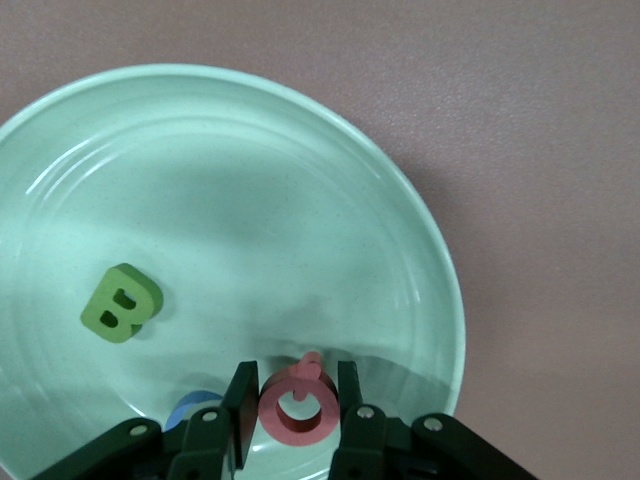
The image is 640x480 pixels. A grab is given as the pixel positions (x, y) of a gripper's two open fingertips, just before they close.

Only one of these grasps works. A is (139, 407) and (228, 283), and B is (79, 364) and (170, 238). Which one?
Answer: B

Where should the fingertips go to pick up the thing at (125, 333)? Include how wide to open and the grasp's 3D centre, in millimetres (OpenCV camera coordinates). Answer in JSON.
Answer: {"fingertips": [[76, 272], [172, 338]], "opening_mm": 48, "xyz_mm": [-82, 27, 161]}

